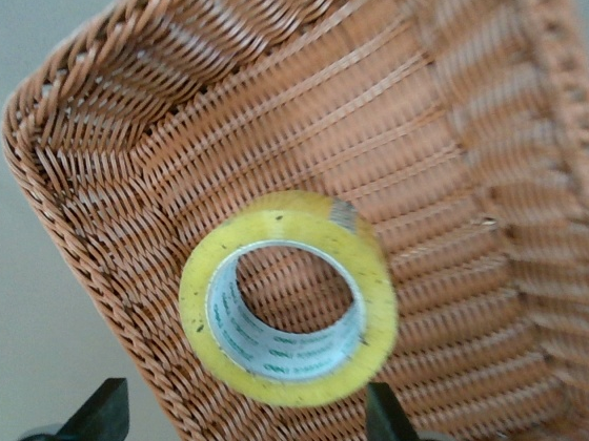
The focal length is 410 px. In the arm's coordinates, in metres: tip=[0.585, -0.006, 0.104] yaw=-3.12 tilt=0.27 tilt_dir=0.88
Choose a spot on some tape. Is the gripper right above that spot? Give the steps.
Tape: pixel (286, 298)
Going straight down, the gripper lands at: (287, 299)
Error right in the image ≈ 0.000 m
Error up in the image ≈ 0.001 m
Image right, in the arm's axes = (cos(yaw), sin(yaw)) = (cos(-3.12), sin(-3.12)) = (-1.000, -0.022)
Image up, in the arm's axes = (-sin(yaw), cos(yaw)) = (0.022, -1.000)
Move = error right * image right + error up * image up = 0.000 * (-1.000, -0.022) + 0.001 * (0.022, -1.000) = (0.000, -0.001) m
Goal = tip + move = (0.585, -0.006) + (0.000, -0.001) = (0.585, -0.007) m
Length of the move = sqrt(0.000^2 + (-0.001)^2) = 0.001 m
Lined up (within 0.02 m)? 0.001 < 0.02, so yes
